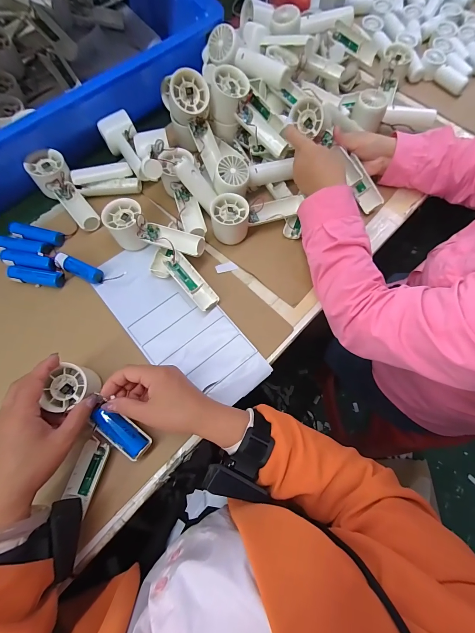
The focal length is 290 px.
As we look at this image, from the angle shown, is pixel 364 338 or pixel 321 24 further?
pixel 321 24

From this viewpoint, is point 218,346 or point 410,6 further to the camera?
point 410,6

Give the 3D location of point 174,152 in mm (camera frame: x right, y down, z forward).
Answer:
(-98, -259, 486)

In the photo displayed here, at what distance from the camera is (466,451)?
998mm

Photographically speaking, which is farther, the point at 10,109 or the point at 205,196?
the point at 10,109

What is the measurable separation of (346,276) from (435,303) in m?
0.117

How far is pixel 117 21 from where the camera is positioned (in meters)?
0.633

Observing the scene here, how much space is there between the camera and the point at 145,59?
54.3 cm

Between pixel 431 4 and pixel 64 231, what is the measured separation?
933mm

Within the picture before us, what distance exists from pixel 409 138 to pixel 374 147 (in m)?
0.057

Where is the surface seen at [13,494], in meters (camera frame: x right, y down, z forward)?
(-0.206, 0.167, 0.267)

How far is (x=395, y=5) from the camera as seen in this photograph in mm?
671

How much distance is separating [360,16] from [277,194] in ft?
1.681

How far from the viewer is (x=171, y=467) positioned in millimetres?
361

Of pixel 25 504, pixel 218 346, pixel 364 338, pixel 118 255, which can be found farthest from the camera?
pixel 118 255

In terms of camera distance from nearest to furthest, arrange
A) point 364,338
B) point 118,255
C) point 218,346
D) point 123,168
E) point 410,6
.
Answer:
point 364,338 < point 218,346 < point 118,255 < point 123,168 < point 410,6

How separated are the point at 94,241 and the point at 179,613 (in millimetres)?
484

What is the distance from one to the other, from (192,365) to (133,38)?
0.708 metres

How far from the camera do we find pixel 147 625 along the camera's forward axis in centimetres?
22.4

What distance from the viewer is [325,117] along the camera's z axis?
0.474m

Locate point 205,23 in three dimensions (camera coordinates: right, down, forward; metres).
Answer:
(-0.056, -0.523, 0.560)

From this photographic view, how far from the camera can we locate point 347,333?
1.264 ft

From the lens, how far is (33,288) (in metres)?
0.454
